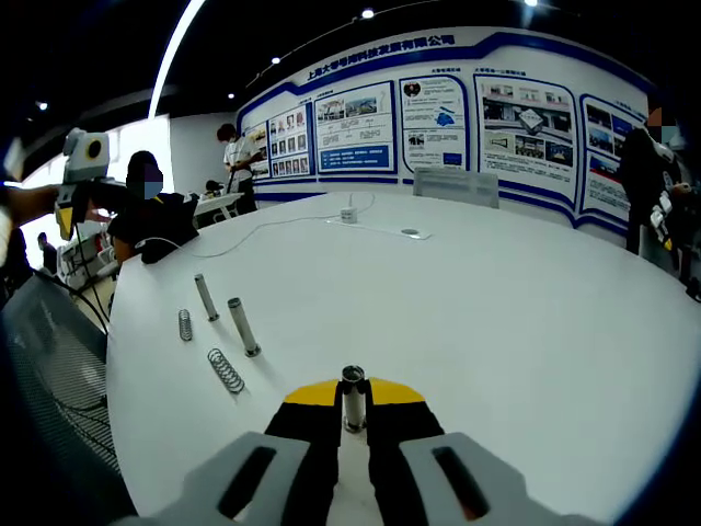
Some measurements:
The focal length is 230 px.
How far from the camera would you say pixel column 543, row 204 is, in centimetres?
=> about 144.3 centimetres
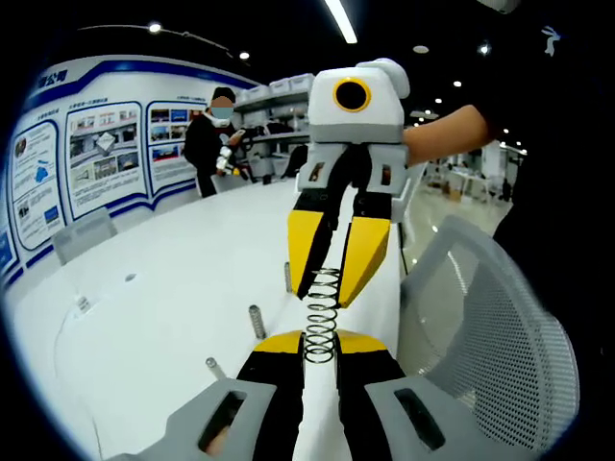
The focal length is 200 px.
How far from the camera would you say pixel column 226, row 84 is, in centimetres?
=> about 229.9 centimetres
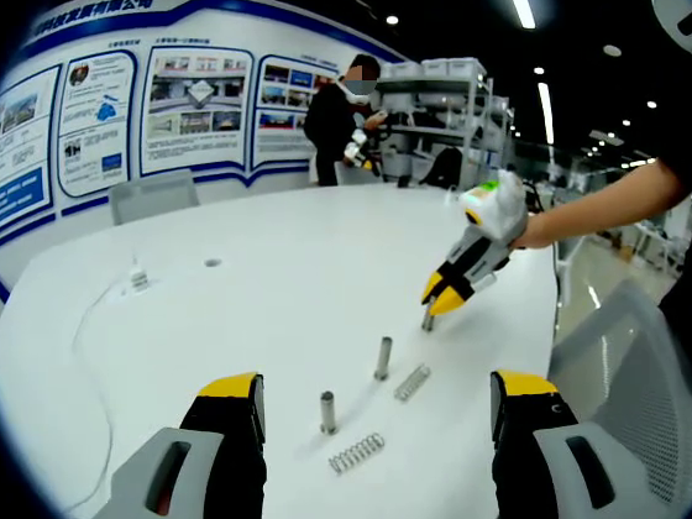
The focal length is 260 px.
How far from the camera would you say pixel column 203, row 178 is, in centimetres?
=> about 191.8 centimetres
